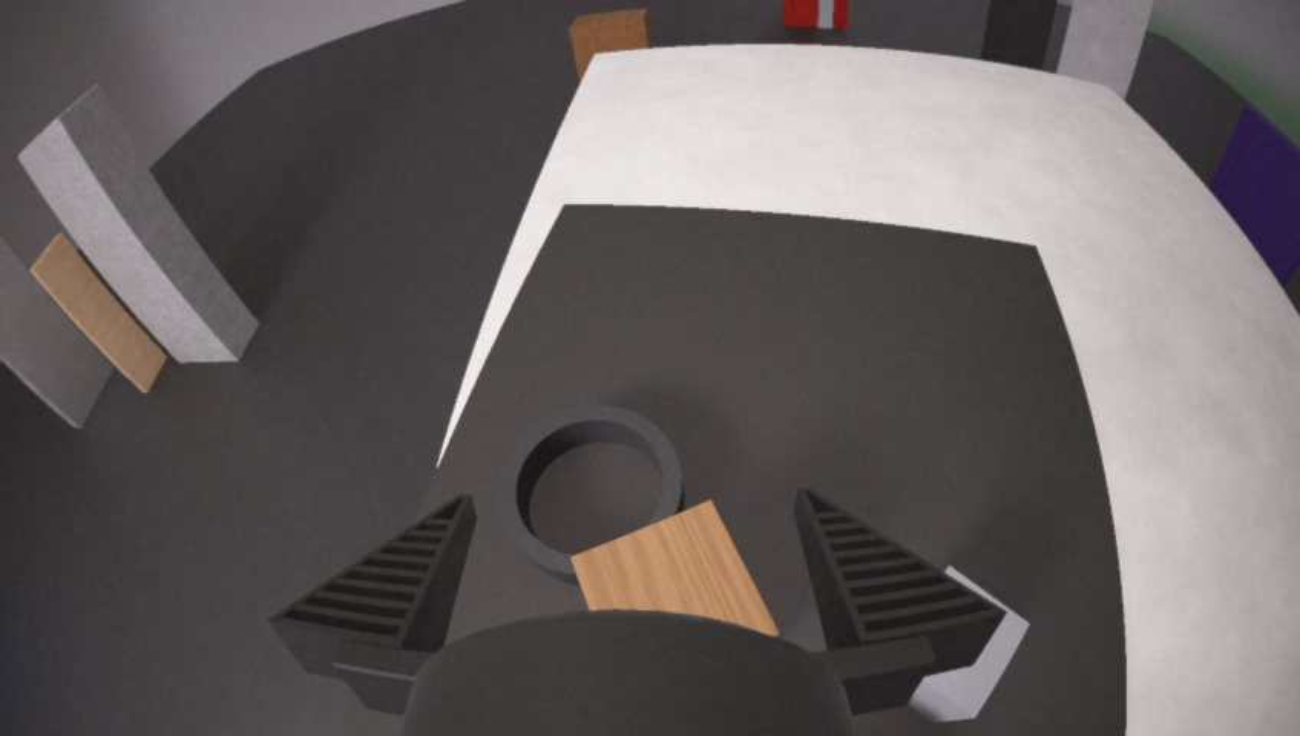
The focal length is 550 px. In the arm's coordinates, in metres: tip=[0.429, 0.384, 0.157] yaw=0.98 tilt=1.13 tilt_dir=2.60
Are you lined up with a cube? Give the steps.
Cube: pixel (675, 572)
Where the gripper would land, going straight down: (666, 598)
Error right in the picture ≈ 0.003 m
Error up in the picture ≈ 0.010 m
Picture right, in the arm's axes = (cos(yaw), sin(yaw)) = (cos(0.98), sin(0.98)) = (0.557, 0.830)
Picture up, in the arm's axes = (-sin(yaw), cos(yaw)) = (-0.830, 0.557)
Move = error right × picture right + error up × picture up = 0.003 × (0.557, 0.830) + 0.010 × (-0.830, 0.557) = (-0.007, 0.008) m
New position = tip + move = (0.429, 0.384) + (-0.007, 0.008) = (0.422, 0.392) m
Length of the move = √((-0.007)² + 0.008²) = 0.011 m
Lined up (within 0.02 m)? 0.011 < 0.02, so yes
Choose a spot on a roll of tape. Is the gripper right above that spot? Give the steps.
Roll of tape: pixel (564, 440)
Where the gripper would land, going straight down: (666, 598)
Error right in the picture ≈ -0.059 m
Error up in the picture ≈ 0.102 m
Picture right, in the arm's axes = (cos(yaw), sin(yaw)) = (cos(0.98), sin(0.98)) = (0.557, 0.830)
Picture up, in the arm's axes = (-sin(yaw), cos(yaw)) = (-0.830, 0.557)
Move = error right × picture right + error up × picture up = -0.059 × (0.557, 0.830) + 0.102 × (-0.830, 0.557) = (-0.118, 0.008) m
New position = tip + move = (0.429, 0.384) + (-0.118, 0.008) = (0.311, 0.392) m
Length of the move = √((-0.118)² + 0.008²) = 0.118 m
Lined up (within 0.02 m)? 0.118 ≥ 0.02, so no
